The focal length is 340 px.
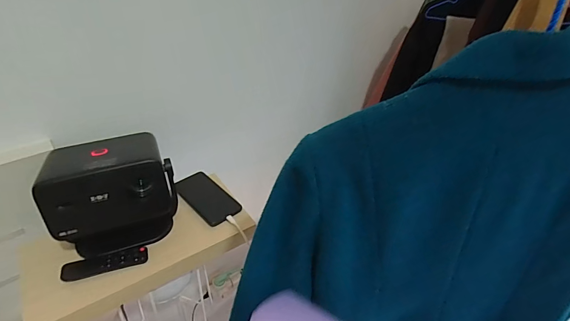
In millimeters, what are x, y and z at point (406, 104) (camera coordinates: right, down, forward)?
(113, -51, 314)

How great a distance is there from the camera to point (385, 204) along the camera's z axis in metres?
0.370

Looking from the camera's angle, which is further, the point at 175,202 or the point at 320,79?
the point at 320,79

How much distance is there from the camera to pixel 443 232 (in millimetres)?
397

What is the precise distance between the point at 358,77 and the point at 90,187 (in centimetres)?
108.5

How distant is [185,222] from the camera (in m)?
0.681

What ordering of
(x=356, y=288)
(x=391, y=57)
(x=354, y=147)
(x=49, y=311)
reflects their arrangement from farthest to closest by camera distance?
(x=391, y=57)
(x=49, y=311)
(x=356, y=288)
(x=354, y=147)

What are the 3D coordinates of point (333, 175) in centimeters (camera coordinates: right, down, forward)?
(4.9, 1.5, 34.1)

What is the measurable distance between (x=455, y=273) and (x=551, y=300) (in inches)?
6.07

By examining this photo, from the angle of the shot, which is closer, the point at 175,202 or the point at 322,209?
the point at 322,209

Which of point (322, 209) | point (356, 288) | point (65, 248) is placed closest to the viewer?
point (322, 209)

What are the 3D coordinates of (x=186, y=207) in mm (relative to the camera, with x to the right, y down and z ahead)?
(-204, 97, 701)

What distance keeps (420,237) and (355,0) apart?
109.0 cm

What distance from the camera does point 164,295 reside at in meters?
0.683

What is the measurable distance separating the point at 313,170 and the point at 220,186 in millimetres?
458

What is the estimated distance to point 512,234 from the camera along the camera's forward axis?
38.8 cm

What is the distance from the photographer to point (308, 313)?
0.362m

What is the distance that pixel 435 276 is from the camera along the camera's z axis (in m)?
0.437

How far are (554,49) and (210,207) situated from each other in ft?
1.967

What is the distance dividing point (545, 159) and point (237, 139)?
2.575 feet

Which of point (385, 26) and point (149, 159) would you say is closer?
point (149, 159)

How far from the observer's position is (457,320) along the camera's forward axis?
496 millimetres

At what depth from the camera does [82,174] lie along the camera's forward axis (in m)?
0.516
